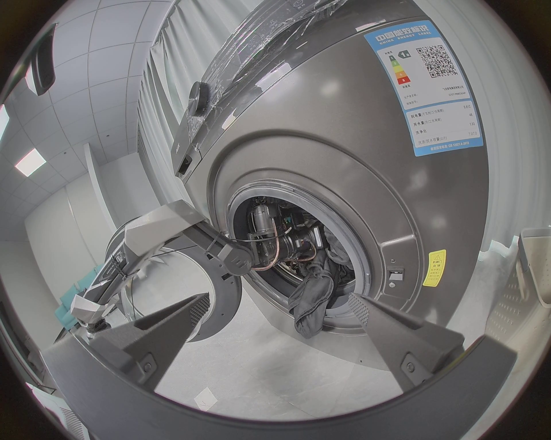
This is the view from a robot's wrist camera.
point (204, 329) depth from viewpoint (inches) = 15.4
direct distance point (321, 206)–point (362, 245) (inches) = 2.8
viewer distance to point (256, 341) (inches) = 22.8
estimated depth of point (362, 245) (inches) = 6.5
farther from lens, point (345, 108) or point (375, 239) = point (375, 239)
point (375, 239) to point (209, 330) straight line (inches) = 21.5
